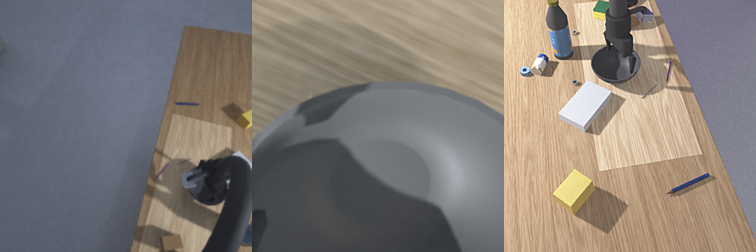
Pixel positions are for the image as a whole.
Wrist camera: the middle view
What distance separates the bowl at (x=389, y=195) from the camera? 17.9 cm.
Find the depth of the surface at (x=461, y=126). 14.2 cm.
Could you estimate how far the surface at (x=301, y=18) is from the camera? 14.4 cm.
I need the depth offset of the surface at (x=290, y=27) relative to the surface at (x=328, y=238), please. -3.5 cm.
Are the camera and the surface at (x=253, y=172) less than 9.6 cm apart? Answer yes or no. No.
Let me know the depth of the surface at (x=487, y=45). 15.4 cm.
